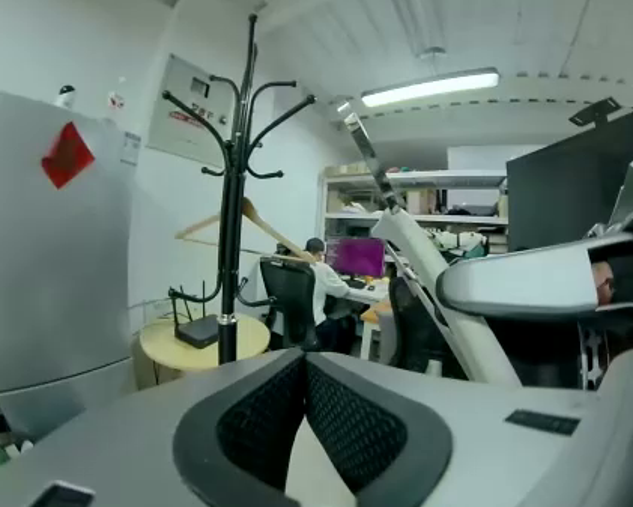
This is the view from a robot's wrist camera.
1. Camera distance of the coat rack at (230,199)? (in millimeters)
approx. 522 mm
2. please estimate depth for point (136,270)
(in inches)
approx. 37.8 in
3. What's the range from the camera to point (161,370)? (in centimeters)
approx. 100.3 cm
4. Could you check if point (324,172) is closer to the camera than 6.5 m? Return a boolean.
true
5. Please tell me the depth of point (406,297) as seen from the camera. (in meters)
approx. 1.051 m
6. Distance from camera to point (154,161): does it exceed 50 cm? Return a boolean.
true
